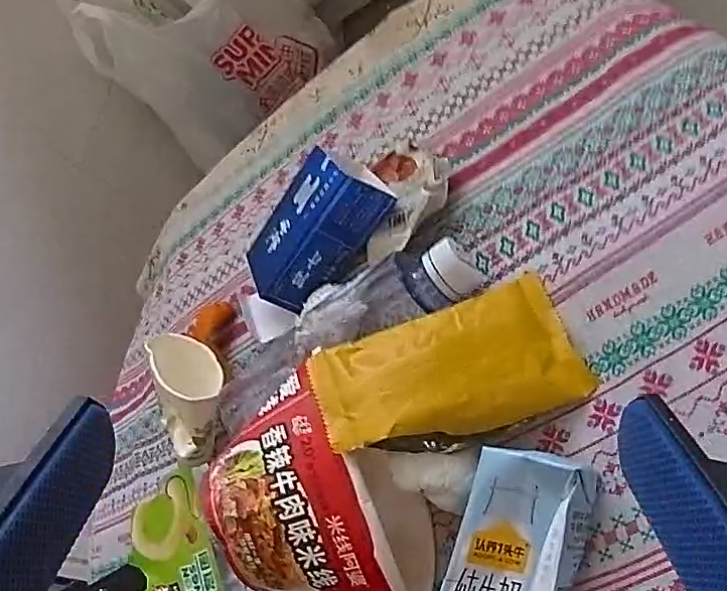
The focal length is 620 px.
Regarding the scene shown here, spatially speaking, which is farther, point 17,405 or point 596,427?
point 17,405

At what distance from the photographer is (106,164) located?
84.6 centimetres

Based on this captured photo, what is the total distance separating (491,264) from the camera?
35.3 cm

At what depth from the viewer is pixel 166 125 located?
3.207ft

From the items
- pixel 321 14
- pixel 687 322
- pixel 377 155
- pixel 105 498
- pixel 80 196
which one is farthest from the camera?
pixel 321 14

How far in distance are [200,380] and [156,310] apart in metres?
0.237

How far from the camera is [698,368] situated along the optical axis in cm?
25.3

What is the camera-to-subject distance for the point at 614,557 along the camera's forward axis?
248 millimetres

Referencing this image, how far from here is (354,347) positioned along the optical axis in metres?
0.308

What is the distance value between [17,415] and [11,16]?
592 millimetres

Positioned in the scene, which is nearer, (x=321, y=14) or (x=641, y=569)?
(x=641, y=569)

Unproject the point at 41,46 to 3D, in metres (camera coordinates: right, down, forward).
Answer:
(-0.495, -0.367, 0.802)

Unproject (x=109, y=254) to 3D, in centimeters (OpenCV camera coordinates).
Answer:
(-34.9, -5.1, 80.3)

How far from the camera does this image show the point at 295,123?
0.550 meters

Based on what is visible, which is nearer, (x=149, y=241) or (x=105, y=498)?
(x=105, y=498)

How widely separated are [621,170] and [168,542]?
39.2cm

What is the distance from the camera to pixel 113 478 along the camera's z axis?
52.8cm

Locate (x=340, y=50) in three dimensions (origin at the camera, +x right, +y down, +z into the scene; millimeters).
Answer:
(-40, -425, 1025)

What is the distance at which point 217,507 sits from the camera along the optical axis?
0.962 ft

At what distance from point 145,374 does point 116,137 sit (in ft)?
1.528

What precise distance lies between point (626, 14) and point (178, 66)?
2.235 ft

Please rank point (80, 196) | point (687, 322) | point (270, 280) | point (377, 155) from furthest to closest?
point (80, 196) → point (377, 155) → point (270, 280) → point (687, 322)

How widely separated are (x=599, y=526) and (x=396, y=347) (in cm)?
13.1
